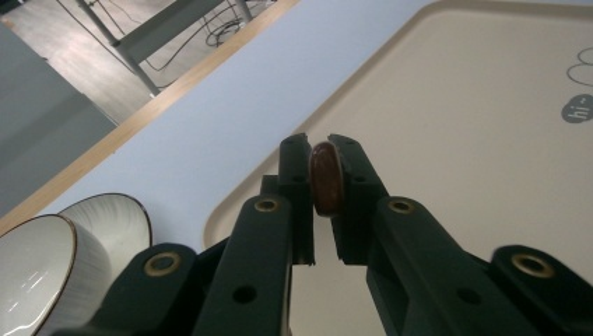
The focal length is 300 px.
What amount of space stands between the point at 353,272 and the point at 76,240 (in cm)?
18.9

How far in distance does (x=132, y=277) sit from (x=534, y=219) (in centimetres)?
22.4

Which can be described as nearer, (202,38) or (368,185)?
(368,185)

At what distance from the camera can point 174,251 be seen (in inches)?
2.53

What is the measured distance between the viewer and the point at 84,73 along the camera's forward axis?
2.559 m

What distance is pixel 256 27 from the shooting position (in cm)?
54.5

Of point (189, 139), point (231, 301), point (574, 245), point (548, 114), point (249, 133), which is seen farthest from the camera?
point (189, 139)

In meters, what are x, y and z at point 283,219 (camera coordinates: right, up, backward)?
(-0.003, -0.012, -0.073)

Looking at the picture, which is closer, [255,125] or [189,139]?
[255,125]

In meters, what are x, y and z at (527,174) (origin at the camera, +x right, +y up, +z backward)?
(0.159, -0.004, -0.207)

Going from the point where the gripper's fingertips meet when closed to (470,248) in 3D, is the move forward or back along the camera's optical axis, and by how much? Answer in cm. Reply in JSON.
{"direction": "forward", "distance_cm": 8.3}

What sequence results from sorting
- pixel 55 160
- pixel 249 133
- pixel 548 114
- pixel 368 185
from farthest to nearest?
pixel 55 160, pixel 249 133, pixel 548 114, pixel 368 185

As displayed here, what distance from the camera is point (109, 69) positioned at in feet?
8.012

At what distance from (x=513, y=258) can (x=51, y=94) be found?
1804mm

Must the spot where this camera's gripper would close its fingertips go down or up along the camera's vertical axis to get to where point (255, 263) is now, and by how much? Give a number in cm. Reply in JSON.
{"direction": "down", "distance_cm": 2.3}

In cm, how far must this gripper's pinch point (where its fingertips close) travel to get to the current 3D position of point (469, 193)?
15.7

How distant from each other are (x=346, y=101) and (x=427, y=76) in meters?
0.081

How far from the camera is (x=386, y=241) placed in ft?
0.233

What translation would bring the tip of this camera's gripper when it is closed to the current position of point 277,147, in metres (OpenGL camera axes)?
(-0.022, 0.014, -0.175)

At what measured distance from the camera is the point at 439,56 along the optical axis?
0.305m

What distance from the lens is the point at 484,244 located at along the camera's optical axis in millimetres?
189

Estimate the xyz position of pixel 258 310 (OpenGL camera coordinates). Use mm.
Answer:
(-6, -23, -49)

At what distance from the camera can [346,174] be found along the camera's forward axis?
0.302ft

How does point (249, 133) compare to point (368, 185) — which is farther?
point (249, 133)

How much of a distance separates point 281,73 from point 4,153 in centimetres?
159.6

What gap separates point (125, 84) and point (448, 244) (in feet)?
8.303

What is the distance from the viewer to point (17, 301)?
0.763 feet
